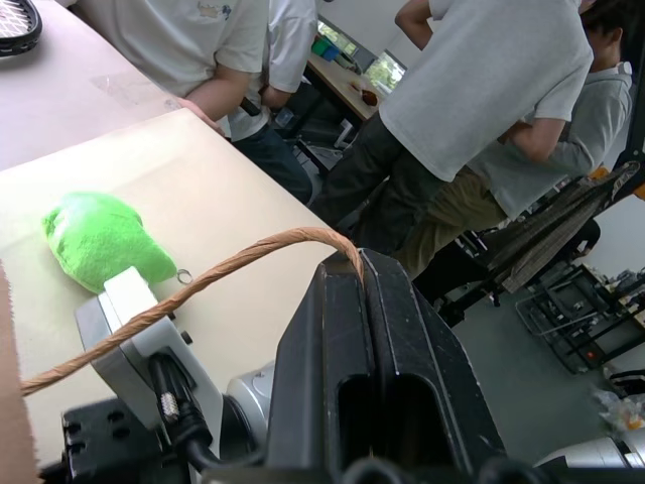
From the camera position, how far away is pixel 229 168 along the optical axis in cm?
55.8

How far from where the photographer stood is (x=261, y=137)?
4.012ft

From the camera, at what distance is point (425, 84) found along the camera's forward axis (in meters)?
1.041

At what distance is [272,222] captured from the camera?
539 millimetres

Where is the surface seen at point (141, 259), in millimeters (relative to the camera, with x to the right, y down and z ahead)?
(-134, 11, 294)

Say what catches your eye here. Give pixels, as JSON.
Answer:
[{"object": "twisted cord handle", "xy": [217, 270]}]

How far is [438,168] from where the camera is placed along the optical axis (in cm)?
110.7

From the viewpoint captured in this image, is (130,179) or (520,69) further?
(520,69)

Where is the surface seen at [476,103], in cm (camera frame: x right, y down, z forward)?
(38.7, -35.9, 100.8)

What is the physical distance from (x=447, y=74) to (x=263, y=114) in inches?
20.82

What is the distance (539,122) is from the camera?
104.3 centimetres

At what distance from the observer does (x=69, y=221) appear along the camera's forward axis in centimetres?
27.5

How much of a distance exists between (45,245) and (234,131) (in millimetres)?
898

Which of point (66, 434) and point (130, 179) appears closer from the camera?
point (66, 434)

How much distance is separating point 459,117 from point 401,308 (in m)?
1.073

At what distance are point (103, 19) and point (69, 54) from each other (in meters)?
0.325

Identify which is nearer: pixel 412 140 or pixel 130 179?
pixel 130 179

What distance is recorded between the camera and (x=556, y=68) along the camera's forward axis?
0.955 metres
